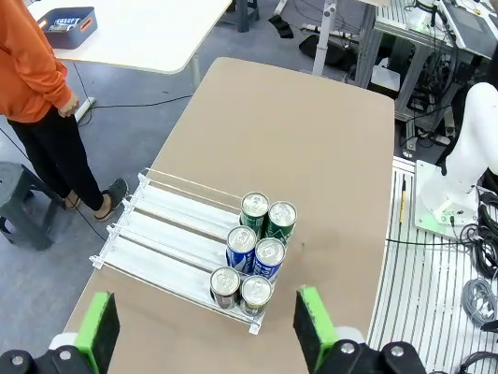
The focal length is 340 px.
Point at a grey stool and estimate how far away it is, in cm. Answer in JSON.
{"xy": [9, 183], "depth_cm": 144.8}
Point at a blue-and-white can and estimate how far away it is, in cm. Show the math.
Pixel: (241, 239)
Opposite edges: (227, 247), (254, 251)
Size in the image = sqrt((254 - 227)^2 + (251 - 247)^2) = 27 px
Actual size: about 4.6 cm
Depth = focal length * actual size / size in the image = 340 * 4.6 / 27 = 57.9 cm
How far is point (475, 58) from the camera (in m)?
1.301
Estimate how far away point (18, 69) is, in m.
0.901
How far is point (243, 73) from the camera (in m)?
1.014
